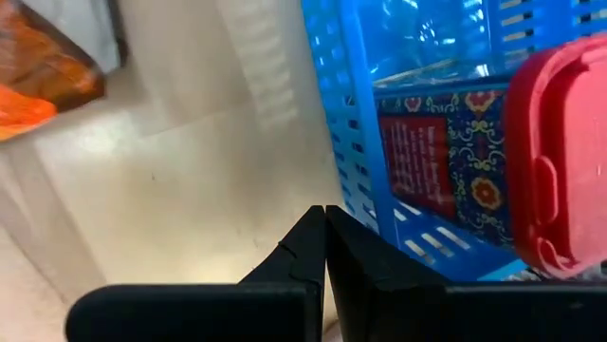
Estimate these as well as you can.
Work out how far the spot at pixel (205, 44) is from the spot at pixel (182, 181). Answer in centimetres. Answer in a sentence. The straight-line distance between the spot at pixel (205, 44) and the spot at pixel (182, 181) is 5.2 centimetres.
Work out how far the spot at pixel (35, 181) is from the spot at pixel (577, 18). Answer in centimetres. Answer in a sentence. The straight-line distance between the spot at pixel (35, 181) and the spot at pixel (577, 18) is 22.1 centimetres.
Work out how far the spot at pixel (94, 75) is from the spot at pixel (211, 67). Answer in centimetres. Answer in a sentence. The straight-line distance between the spot at pixel (94, 75) and the spot at pixel (211, 67) is 3.9 centimetres.
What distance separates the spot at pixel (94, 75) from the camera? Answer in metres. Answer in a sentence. The spot at pixel (94, 75) lies at roughly 0.089 metres from the camera.
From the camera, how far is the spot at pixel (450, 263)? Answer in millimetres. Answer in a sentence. The estimated depth of the spot at pixel (450, 263) from the camera is 110 millimetres.
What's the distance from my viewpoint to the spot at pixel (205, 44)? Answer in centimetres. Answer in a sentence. The depth of the spot at pixel (205, 44) is 11.3 centimetres.
